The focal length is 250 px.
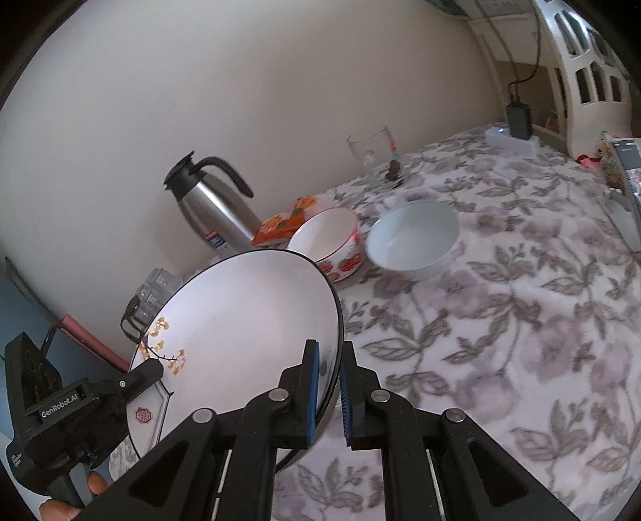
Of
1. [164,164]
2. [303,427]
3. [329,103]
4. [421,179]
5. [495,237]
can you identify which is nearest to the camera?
[303,427]

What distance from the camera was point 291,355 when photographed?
0.155m

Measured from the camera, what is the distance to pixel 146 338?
0.574 ft

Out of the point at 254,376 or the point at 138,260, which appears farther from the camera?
the point at 138,260

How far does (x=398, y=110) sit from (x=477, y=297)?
47.4 cm

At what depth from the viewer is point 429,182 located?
38.6 centimetres

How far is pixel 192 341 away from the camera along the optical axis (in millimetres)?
193

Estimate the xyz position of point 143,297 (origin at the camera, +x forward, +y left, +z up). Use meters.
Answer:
(0.614, 0.565, -0.046)

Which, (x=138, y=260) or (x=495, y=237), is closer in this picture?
(x=495, y=237)

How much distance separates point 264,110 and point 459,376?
60.4 cm

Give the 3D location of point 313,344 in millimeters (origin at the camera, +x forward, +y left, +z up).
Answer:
(113, 6, -29)

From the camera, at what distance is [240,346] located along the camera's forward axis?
178 millimetres

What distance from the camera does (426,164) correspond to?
0.428 metres

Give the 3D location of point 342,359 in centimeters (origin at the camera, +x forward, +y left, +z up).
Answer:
(10.6, -0.8, -3.4)

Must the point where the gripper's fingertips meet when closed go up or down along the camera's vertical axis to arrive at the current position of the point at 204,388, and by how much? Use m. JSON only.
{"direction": "down", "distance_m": 0.049}

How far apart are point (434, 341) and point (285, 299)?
156 mm

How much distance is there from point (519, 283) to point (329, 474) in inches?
10.99

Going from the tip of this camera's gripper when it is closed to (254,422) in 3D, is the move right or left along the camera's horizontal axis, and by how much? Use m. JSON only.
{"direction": "left", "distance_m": 0.022}

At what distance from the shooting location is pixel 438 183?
37.1cm

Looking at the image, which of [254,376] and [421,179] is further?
[421,179]

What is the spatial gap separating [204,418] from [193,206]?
0.481 m

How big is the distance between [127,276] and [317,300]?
97.6cm

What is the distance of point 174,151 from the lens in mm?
484

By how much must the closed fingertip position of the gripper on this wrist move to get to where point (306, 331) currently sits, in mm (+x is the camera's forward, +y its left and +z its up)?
(24, 13, 5)

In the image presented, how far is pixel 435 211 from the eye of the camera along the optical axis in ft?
0.901

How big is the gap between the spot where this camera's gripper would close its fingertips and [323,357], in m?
0.007

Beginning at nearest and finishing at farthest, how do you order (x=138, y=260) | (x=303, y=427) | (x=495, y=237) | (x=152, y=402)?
(x=303, y=427) < (x=152, y=402) < (x=495, y=237) < (x=138, y=260)
